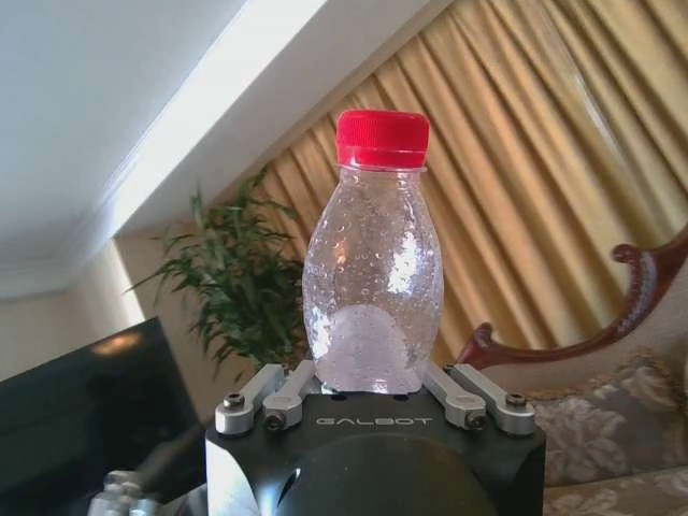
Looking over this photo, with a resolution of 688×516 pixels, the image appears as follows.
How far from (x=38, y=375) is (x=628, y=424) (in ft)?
7.94

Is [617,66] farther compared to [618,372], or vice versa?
[617,66]

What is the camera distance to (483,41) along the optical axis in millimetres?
2035

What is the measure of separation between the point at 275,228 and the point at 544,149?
5.580 feet

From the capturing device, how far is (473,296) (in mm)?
2226

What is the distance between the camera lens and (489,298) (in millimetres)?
2183

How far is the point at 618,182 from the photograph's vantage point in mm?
1796

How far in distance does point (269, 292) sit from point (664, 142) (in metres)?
1.82

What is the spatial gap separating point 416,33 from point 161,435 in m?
2.49

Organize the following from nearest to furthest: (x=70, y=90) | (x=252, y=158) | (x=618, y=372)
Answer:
(x=618, y=372) → (x=70, y=90) → (x=252, y=158)

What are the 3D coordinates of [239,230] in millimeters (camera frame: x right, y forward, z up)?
(-525, 2208, 158)

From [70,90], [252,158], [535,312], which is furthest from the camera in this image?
[252,158]

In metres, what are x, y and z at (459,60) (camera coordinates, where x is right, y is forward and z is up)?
(0.608, 2.112, 1.011)

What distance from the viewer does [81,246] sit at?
2.89 meters

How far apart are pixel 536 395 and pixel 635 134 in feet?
3.91

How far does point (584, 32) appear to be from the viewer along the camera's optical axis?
181.4 centimetres

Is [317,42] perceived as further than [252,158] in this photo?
No

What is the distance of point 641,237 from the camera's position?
177.1 cm

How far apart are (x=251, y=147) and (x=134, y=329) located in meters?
1.21

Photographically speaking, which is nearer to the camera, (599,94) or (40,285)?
(599,94)

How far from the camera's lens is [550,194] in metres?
1.96

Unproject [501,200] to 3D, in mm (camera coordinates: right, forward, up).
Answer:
(802, 2074, 298)

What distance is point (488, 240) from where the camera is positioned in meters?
2.14
